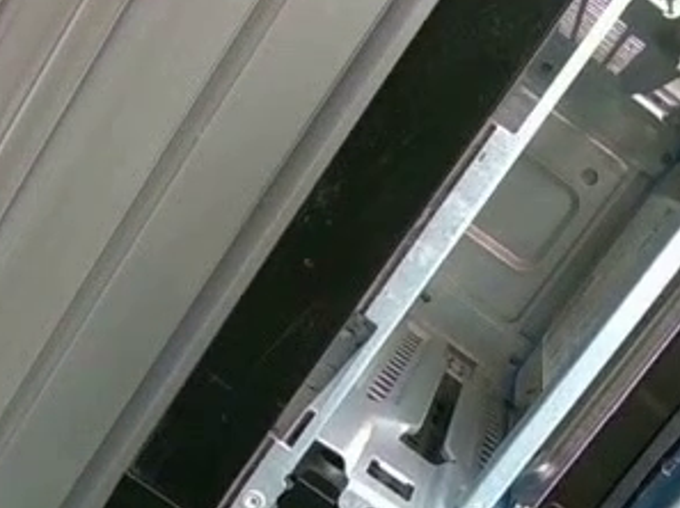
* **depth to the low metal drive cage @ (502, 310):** 34.6 centimeters.
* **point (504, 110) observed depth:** 17.1 centimeters.
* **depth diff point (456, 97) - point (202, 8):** -19.3 centimeters.
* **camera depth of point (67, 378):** 39.1 centimeters.
